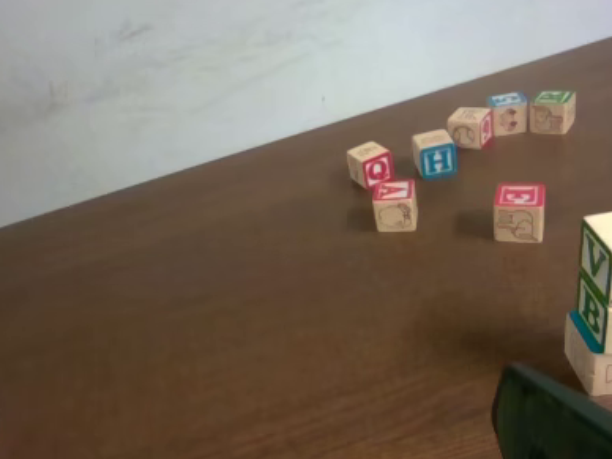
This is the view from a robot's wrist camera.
depth check: point 30,234 vs point 595,291, which is farther point 30,234
What's the z-distance of point 186,388 from the camera? Roughly is fine. 33 cm
How far is it from point 317,268 over to point 182,264? Roughly is fine. 13 cm
How much distance separates the camera from point 175,447? Roughly is fine. 29 cm
How far off is point 317,268 from whoever took this picture? Roughly is fine. 40 cm
Let me know the depth of point 95,251. Roughly is fine. 50 cm
